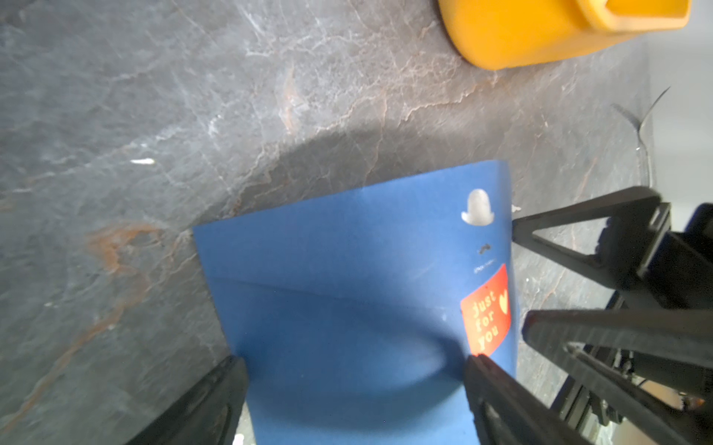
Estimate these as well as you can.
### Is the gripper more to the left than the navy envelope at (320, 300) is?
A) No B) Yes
A)

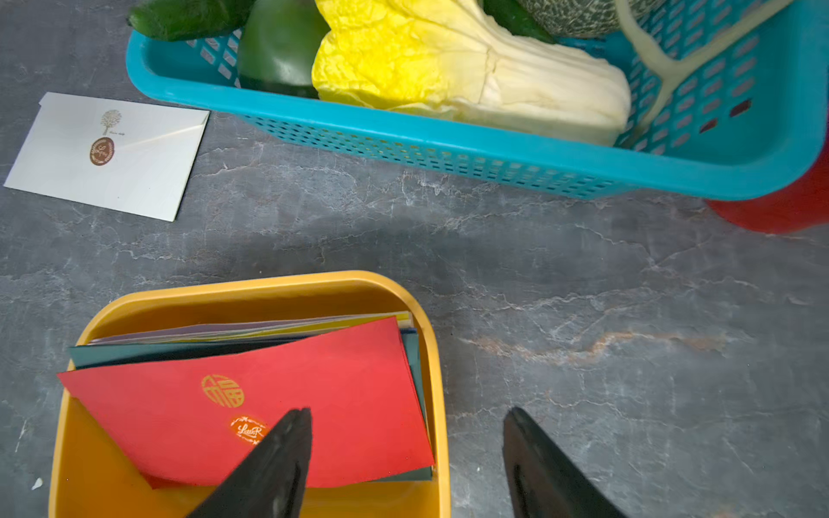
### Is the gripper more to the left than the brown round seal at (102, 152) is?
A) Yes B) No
B)

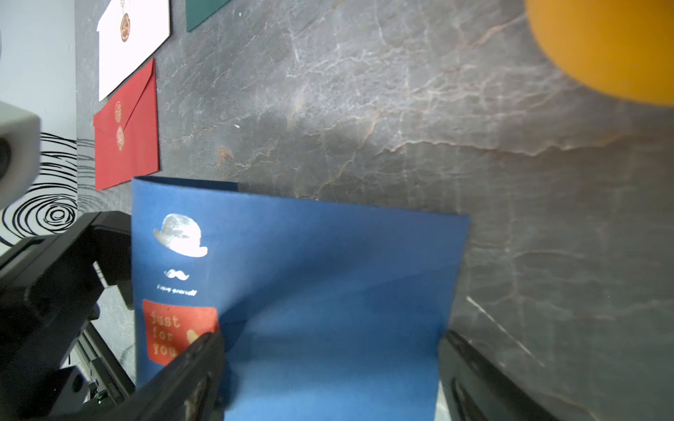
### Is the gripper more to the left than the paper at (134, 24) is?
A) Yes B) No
B)

